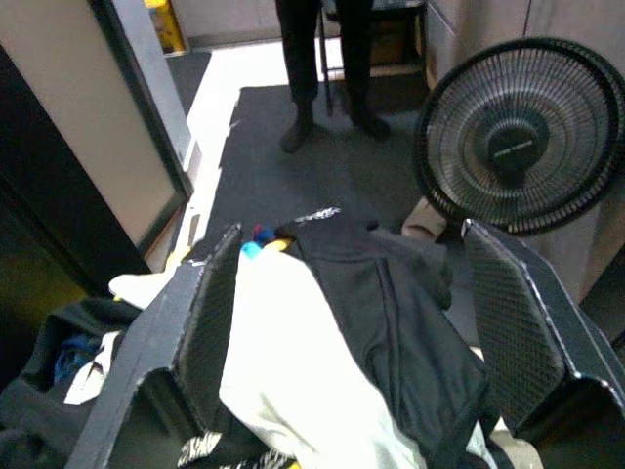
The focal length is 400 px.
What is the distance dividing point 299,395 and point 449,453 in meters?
0.10

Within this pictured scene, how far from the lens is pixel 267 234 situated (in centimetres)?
42.2

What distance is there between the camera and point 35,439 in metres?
0.24

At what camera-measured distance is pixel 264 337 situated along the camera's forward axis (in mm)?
270

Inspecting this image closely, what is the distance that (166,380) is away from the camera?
6.7cm

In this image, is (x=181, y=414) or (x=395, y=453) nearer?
(x=181, y=414)

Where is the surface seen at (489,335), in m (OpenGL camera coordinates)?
(0.041, -0.024, -0.092)

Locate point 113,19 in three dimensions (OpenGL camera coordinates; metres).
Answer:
(-0.444, 0.481, -0.888)

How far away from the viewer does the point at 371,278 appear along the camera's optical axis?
0.942 feet

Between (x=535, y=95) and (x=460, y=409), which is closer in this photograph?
(x=460, y=409)

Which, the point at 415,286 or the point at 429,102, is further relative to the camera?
the point at 429,102

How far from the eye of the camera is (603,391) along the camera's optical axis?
0.201 feet

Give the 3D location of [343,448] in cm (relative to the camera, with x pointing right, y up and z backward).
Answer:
(2.0, -13.7, -25.1)

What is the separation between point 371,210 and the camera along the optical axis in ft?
3.81

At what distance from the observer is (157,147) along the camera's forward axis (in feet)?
3.52

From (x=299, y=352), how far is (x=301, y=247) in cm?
9.2

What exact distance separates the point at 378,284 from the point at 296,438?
0.377ft

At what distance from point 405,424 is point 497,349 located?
0.622 ft

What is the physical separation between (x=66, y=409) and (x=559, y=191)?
0.73 metres

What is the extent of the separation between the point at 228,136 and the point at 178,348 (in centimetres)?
142.6

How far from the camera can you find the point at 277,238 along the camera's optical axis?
387mm

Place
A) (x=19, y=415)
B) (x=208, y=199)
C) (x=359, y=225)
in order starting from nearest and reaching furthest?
(x=19, y=415) → (x=359, y=225) → (x=208, y=199)

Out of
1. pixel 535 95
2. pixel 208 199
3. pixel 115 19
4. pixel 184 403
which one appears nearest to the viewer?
pixel 184 403
